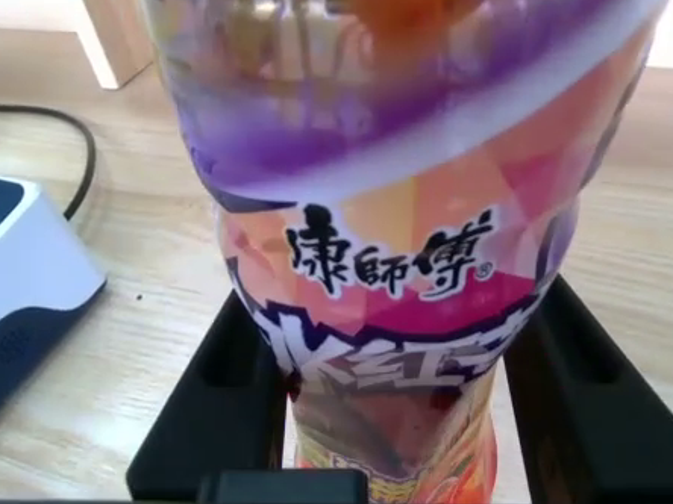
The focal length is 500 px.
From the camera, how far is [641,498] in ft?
0.205

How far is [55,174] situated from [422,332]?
1.058 ft

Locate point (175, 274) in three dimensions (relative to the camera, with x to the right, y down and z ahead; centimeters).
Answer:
(-8.0, 1.2, 25.2)

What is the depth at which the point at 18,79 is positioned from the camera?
430mm

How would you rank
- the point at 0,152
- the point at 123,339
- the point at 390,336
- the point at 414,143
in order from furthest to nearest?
the point at 0,152 > the point at 123,339 > the point at 390,336 > the point at 414,143

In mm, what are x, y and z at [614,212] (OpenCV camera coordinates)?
(146, -21, 253)

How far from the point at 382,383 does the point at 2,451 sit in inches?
7.89

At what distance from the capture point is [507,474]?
17.2cm

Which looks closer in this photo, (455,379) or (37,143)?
(455,379)

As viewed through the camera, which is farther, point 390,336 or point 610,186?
point 610,186

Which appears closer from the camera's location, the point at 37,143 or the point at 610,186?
the point at 610,186

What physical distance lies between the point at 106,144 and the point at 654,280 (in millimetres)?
336

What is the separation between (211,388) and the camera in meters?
0.082

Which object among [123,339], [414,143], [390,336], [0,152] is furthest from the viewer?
[0,152]

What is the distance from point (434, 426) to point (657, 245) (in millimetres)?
202

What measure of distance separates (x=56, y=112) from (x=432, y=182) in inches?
15.82

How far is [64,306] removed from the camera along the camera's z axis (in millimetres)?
234

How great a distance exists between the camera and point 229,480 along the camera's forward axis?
64 millimetres

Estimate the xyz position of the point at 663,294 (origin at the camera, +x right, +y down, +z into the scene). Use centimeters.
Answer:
(14.7, 1.9, 21.4)

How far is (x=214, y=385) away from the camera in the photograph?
85mm

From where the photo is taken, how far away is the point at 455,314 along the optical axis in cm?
6.9

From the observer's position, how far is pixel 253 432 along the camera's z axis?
0.075 metres

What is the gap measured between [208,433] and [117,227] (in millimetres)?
236
